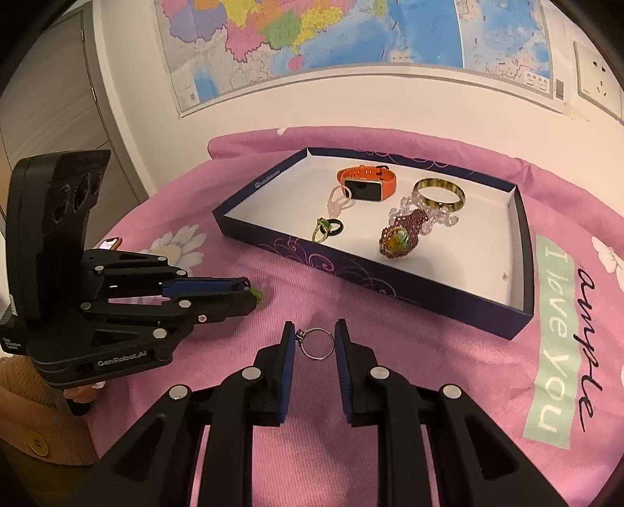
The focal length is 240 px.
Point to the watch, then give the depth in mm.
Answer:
(367, 187), 236 mm

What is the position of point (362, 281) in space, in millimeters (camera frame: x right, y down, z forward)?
(35, 8, 170)

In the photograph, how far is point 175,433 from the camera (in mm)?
47

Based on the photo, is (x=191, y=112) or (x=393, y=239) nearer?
(x=393, y=239)

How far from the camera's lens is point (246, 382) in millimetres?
73

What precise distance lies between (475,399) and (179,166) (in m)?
1.07

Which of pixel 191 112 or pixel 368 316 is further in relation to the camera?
pixel 191 112

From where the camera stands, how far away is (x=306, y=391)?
0.13 meters

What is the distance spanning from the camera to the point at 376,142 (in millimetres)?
324

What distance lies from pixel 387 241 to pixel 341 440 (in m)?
0.15

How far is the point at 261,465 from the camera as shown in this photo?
0.10m

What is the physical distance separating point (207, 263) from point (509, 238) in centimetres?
30.6

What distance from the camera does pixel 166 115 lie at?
61.2 centimetres

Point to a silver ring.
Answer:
(317, 343)

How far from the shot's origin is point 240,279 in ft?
0.53

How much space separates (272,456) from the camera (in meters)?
0.10

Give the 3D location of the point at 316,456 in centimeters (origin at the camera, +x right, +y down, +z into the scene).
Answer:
(0.2, 10.0, 10.0)

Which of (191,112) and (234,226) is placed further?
(191,112)

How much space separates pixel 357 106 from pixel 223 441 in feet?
1.38
